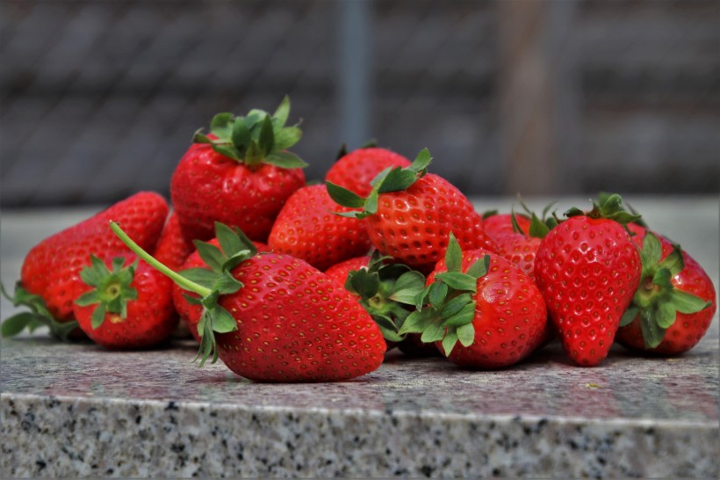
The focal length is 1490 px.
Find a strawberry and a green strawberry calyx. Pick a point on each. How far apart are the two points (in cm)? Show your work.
Strawberry: at (274, 316), depth ~ 39.2 cm
Green strawberry calyx: at (206, 280), depth ~ 42.2 cm
Offset in the image plane ~ 2.2 cm
Depth offset = 42.2 - 39.2 = 3.0 cm
Total distance = sqrt(offset in the image plane**2 + depth offset**2) = sqrt(2.2**2 + 3.0**2) = 3.7 cm
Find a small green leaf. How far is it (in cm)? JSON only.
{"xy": [687, 301], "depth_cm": 43.1}
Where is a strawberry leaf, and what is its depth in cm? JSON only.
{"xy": [458, 280], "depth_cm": 40.1}
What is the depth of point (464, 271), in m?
0.411
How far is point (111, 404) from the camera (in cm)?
36.7
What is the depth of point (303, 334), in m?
0.395
